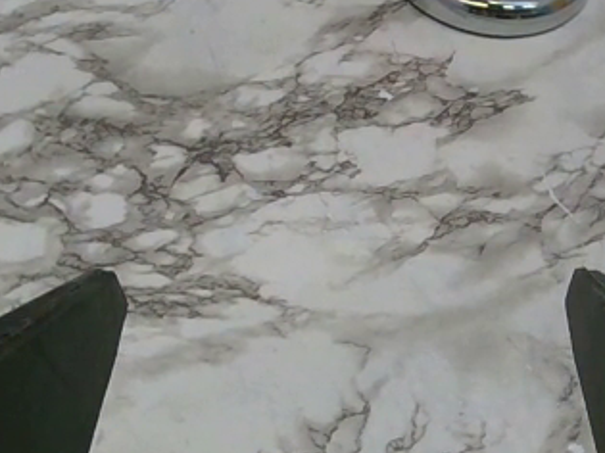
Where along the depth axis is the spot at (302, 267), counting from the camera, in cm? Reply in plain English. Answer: The z-distance from the camera to the spot at (302, 267) is 39.0cm.
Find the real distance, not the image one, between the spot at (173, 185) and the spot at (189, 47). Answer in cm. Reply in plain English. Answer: The distance from the spot at (173, 185) to the spot at (189, 47) is 9.9cm.
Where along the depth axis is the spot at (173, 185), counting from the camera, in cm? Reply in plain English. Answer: The camera sees the spot at (173, 185) at a depth of 41.2cm.
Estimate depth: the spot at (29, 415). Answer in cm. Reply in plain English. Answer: In this image, the depth of the spot at (29, 415) is roughly 11.5cm.
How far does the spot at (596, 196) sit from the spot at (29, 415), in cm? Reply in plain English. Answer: As the crow flies, the spot at (29, 415) to the spot at (596, 196) is 36.7cm.
